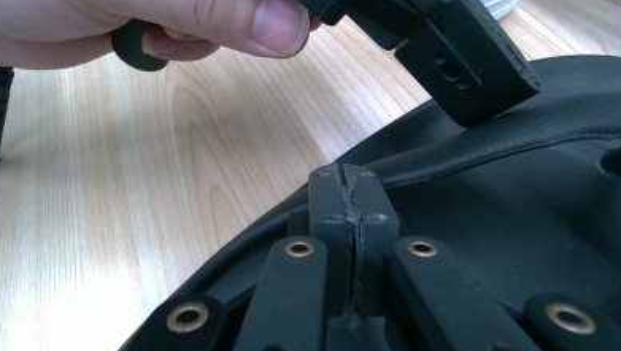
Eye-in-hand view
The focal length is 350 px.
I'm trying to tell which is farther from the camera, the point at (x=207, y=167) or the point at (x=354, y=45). point at (x=354, y=45)
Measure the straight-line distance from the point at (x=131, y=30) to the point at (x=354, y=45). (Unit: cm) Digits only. 13.2
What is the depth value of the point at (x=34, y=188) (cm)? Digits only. 20.6
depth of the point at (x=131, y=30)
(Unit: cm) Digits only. 14.1
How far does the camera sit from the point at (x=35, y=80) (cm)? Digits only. 26.7
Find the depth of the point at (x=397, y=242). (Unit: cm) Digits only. 7.3
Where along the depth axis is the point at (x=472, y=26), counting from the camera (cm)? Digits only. 9.6
